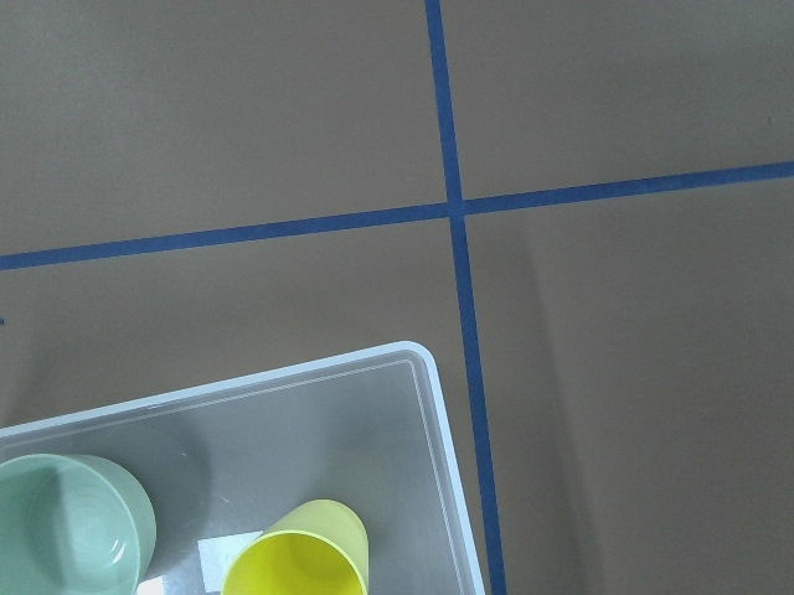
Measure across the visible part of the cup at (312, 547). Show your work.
True span ≈ 6.9 cm
Edges: (246, 547), (367, 547)
Span in pixels = 367 − 246 = 121 px
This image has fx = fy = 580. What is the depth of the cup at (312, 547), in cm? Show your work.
Distance = focal length × true span / span in pixels = 580 × 6.9 / 121 = 33.1 cm
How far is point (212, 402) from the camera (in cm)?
38.2
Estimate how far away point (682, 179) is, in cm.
36.8
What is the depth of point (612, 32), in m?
0.373
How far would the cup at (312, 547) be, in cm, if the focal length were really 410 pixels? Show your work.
Distance = focal length × true span / span in pixels = 410 × 6.9 / 121 = 23.4 cm
